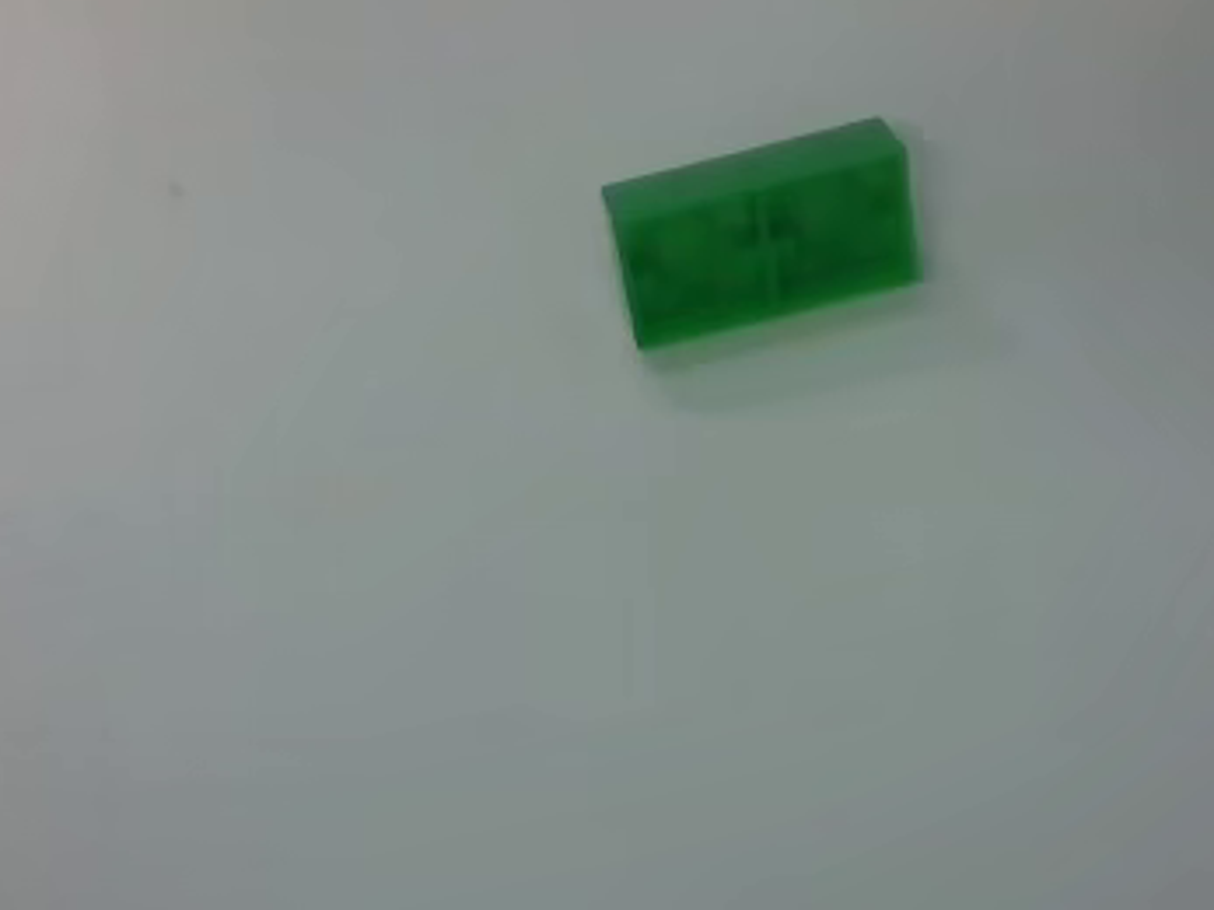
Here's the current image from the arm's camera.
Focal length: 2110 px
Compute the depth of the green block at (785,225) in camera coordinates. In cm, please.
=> 22.2
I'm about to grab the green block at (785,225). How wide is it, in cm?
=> 1.7
